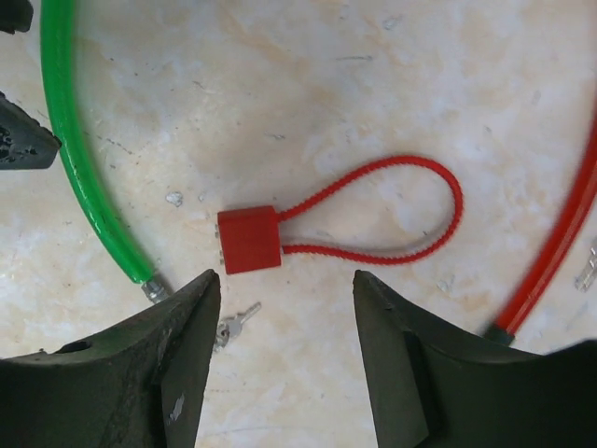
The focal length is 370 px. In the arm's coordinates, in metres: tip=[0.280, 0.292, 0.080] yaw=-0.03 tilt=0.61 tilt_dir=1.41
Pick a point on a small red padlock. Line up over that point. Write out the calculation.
Small red padlock: at (249, 239)
Spot straight below the gripper: (282, 242)
Offset right in the image ≈ -0.017 m
Offset up in the image ≈ 0.002 m
Image right, in the arm's axes = (cos(yaw), sin(yaw)) = (cos(-0.03), sin(-0.03)) = (1.000, -0.030)
Image up, in the arm's axes = (-sin(yaw), cos(yaw)) = (0.030, 1.000)
Move = offset right * image right + offset up * image up = -0.017 * (1.000, -0.030) + 0.002 * (0.030, 1.000) = (-0.017, 0.003) m
Target = tip + move = (0.280, 0.292) + (-0.017, 0.003) = (0.263, 0.295) m
Length of the move = sqrt((-0.017)^2 + 0.003^2) = 0.017 m
Lined up to begin with (within 0.02 m)? 0.017 < 0.02, so yes
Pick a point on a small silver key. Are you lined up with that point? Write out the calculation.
Small silver key: at (229, 325)
Spot straight below the gripper: (282, 242)
Offset right in the image ≈ -0.032 m
Offset up in the image ≈ -0.061 m
Image right, in the arm's axes = (cos(yaw), sin(yaw)) = (cos(-0.03), sin(-0.03)) = (1.000, -0.030)
Image up, in the arm's axes = (-sin(yaw), cos(yaw)) = (0.030, 1.000)
Move = offset right * image right + offset up * image up = -0.032 * (1.000, -0.030) + (-0.061) * (0.030, 1.000) = (-0.034, -0.060) m
Target = tip + move = (0.280, 0.292) + (-0.034, -0.060) = (0.246, 0.232) m
Length of the move = sqrt((-0.034)^2 + (-0.060)^2) = 0.069 m
Lined up (within 0.02 m)? 0.069 >= 0.02, so no
